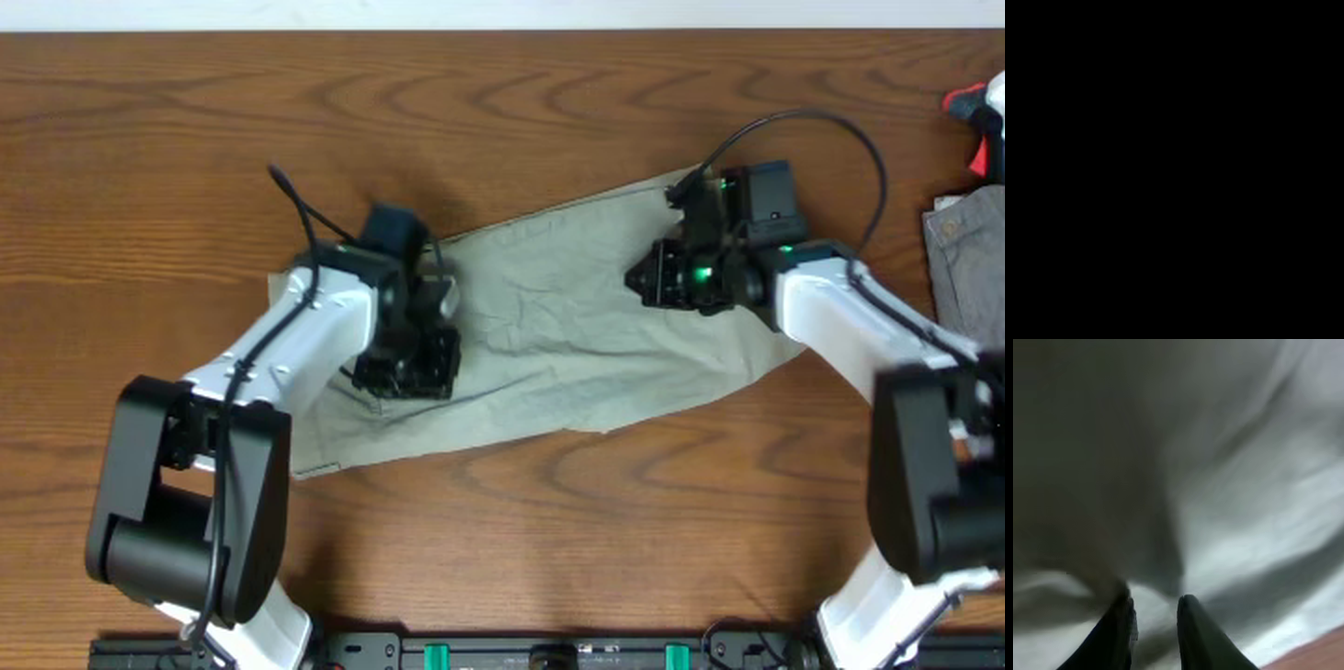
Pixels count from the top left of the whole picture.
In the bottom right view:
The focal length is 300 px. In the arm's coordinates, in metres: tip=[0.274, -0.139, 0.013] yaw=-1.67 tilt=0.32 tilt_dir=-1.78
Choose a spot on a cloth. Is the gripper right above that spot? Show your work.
Cloth: at (1246, 477)
Spot straight below the gripper: (1135, 566)
Gap right in the image: about 0.041 m
Gap up in the image: about 0.033 m
Image right, in the arm's axes = (cos(yaw), sin(yaw)) = (cos(-1.67), sin(-1.67)) = (-0.099, -0.995)
Image up, in the arm's axes = (-sin(yaw), cos(yaw)) = (0.995, -0.099)
Move = gap right * image right + gap up * image up = 0.041 * (-0.099, -0.995) + 0.033 * (0.995, -0.099) = (0.029, -0.044) m
Goal = tip + move = (0.274, -0.139) + (0.029, -0.044) = (0.303, -0.183) m
Distance to move = sqrt(0.029^2 + (-0.044)^2) = 0.053 m
Lined up (within 0.02 m)? 0.053 >= 0.02, so no
